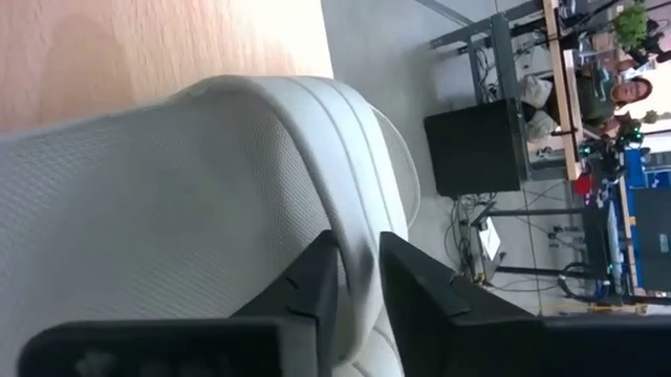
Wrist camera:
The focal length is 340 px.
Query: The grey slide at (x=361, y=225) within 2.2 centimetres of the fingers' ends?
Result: yes
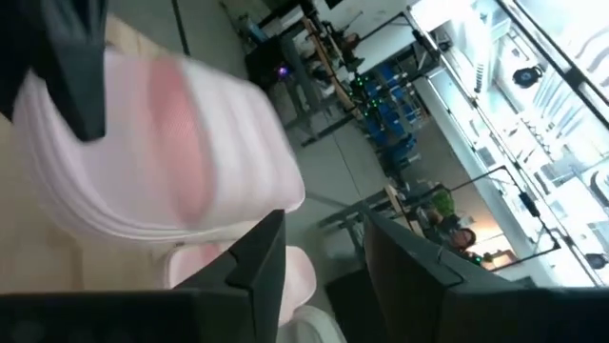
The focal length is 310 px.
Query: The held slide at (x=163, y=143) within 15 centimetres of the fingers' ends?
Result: yes
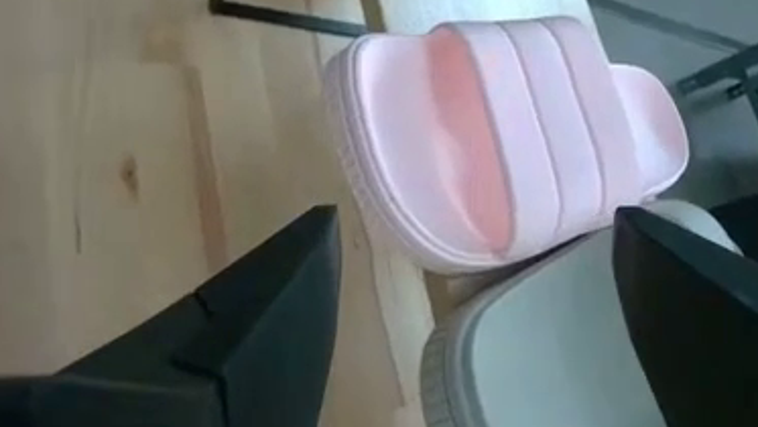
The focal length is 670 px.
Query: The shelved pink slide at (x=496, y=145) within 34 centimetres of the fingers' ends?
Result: yes
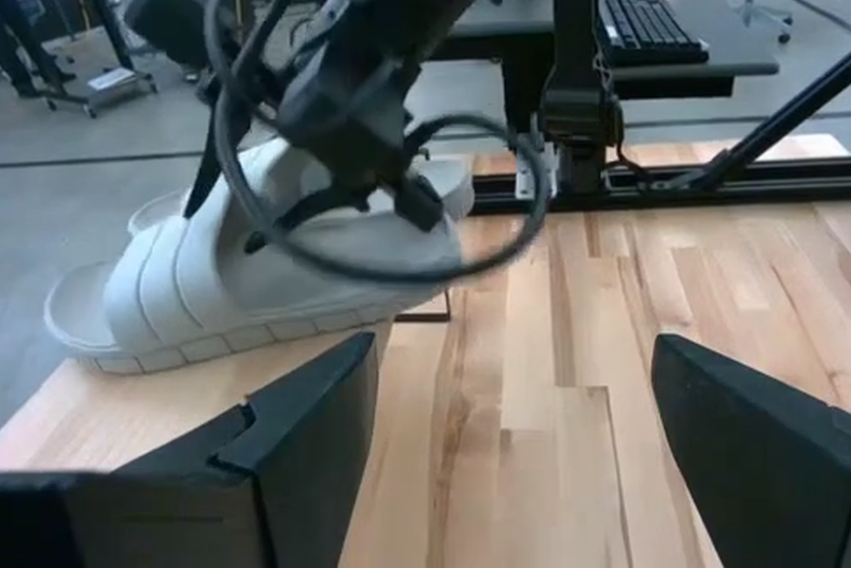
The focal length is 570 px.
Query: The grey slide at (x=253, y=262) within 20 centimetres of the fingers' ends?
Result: no
